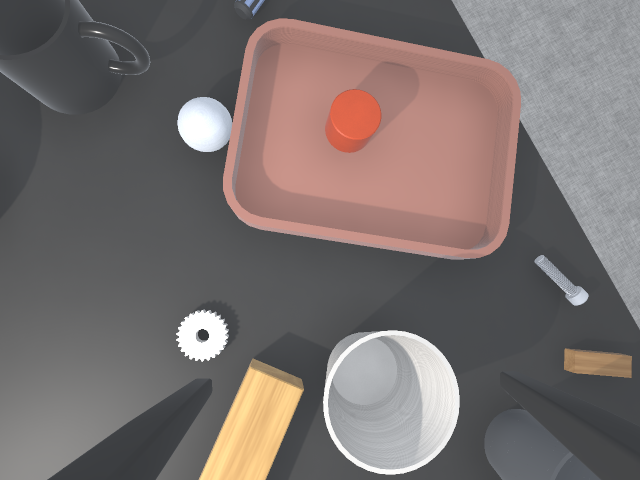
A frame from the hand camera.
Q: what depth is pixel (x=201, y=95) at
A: Relative to the camera, pixel (x=201, y=95) sits at a depth of 350mm.
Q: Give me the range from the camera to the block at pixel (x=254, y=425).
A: The z-distance from the camera to the block at pixel (x=254, y=425) is 300mm.
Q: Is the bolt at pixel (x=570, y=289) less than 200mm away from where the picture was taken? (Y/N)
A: N
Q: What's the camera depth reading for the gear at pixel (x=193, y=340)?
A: Measured from the camera, the gear at pixel (x=193, y=340) is 322mm away.
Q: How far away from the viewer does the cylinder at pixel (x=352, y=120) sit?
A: The distance from the camera to the cylinder at pixel (x=352, y=120) is 321mm.
